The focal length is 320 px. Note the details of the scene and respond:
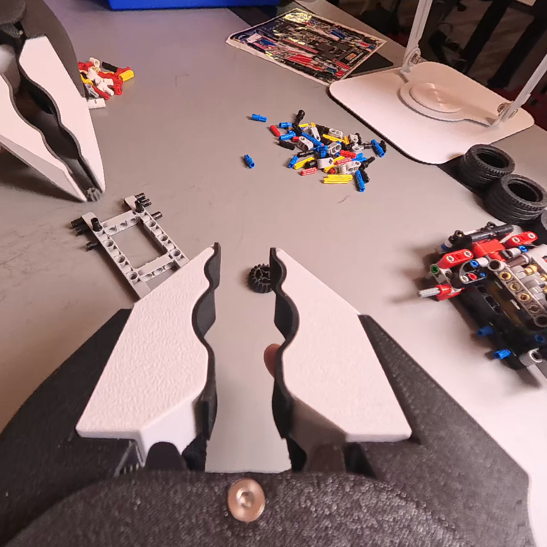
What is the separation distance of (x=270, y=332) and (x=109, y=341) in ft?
0.416

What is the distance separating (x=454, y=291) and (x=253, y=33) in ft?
1.449

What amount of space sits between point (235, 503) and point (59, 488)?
0.101ft

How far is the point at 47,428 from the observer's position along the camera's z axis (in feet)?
0.193

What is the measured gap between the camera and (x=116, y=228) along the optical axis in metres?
0.217

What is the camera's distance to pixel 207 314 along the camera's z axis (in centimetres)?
10.2

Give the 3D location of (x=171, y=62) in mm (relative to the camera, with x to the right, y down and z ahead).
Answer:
(-124, -251, 372)

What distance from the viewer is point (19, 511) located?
0.154 feet

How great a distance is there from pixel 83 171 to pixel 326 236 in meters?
0.203

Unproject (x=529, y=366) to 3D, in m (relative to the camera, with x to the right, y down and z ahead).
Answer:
(0.163, 0.061, 0.219)

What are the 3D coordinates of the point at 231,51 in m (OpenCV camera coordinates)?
(-0.058, -0.288, 0.412)

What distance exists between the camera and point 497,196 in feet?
0.973

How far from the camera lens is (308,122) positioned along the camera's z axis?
34.4 centimetres

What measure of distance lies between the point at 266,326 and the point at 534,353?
6.44 inches

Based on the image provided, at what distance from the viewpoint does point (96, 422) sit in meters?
0.061

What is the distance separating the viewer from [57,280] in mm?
190

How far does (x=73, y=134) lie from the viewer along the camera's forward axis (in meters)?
0.210

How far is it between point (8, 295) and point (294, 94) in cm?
34.7
